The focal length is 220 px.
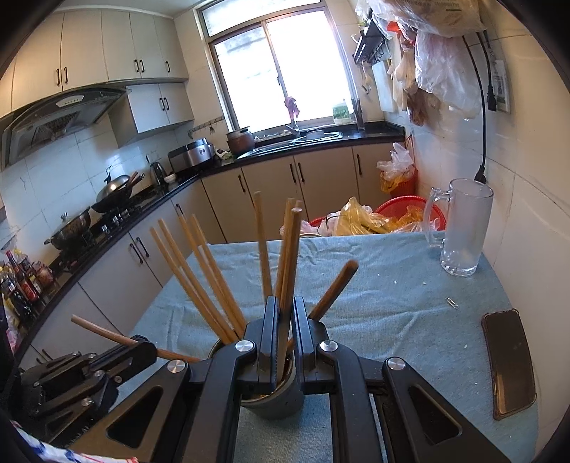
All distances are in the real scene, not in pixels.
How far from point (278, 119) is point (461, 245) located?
1.86m

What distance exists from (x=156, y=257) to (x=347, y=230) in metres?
1.02

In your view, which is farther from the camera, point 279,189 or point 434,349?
point 279,189

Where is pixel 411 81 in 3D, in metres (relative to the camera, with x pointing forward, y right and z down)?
(0.493, 0.455, -0.574)

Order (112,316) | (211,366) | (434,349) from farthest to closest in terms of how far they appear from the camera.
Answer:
1. (112,316)
2. (434,349)
3. (211,366)

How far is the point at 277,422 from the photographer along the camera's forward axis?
19.1cm

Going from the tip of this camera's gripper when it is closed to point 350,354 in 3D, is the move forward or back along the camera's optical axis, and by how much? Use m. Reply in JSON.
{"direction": "back", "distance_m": 0.056}

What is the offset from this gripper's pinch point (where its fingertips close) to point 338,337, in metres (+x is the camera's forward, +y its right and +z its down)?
(0.145, 0.077, 0.088)

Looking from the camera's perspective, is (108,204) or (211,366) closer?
(211,366)

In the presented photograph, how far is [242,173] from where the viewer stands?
4.670ft

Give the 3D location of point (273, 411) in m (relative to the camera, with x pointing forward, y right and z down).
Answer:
(0.173, -0.007, 0.166)

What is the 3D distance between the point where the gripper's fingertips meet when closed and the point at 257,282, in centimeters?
28.5

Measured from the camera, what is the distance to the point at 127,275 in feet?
2.96

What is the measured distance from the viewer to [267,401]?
14.9cm

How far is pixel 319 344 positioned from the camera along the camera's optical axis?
80 millimetres

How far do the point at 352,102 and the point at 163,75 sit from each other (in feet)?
5.13

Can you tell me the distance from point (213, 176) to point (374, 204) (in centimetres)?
113.5

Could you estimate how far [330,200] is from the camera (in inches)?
54.56

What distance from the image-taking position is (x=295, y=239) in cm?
14.8

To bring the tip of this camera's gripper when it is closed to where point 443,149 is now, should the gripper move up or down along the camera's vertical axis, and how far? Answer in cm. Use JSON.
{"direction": "up", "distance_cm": 38.9}

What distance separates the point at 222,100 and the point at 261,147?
622 mm

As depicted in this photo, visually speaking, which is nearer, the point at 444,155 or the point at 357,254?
the point at 357,254

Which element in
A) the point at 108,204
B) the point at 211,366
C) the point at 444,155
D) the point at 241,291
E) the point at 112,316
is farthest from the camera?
the point at 108,204

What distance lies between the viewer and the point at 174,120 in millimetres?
1499

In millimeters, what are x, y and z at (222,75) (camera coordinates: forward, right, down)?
(1528, -544, -1591)

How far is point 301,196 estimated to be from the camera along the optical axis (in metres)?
1.42

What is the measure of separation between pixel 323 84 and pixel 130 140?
1.61 meters
